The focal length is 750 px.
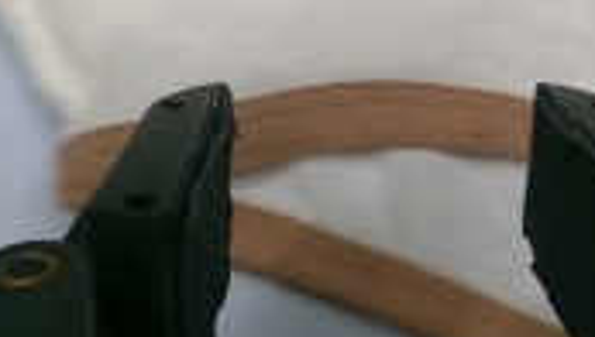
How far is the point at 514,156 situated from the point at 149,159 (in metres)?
0.077

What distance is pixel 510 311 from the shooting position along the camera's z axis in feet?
0.405

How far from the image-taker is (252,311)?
0.124 metres

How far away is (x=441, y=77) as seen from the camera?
144 mm

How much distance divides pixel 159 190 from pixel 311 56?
0.075 m

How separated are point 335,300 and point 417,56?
0.052 m

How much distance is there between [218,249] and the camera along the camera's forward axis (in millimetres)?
92

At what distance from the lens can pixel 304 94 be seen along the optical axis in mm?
140

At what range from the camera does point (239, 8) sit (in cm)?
15.1

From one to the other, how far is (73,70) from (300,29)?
4.5 cm

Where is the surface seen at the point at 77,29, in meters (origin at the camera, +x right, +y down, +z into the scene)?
(-0.043, -0.028, 0.147)

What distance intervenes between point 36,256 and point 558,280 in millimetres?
57

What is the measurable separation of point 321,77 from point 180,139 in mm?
60

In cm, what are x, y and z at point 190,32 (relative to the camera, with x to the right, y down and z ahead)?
(-2.1, -2.7, 14.8)

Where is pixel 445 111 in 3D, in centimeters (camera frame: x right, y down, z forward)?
(2.8, -1.1, 14.0)

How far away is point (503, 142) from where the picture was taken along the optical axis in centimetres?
13.7

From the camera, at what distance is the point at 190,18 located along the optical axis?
0.491 ft

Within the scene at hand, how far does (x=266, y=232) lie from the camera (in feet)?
0.419
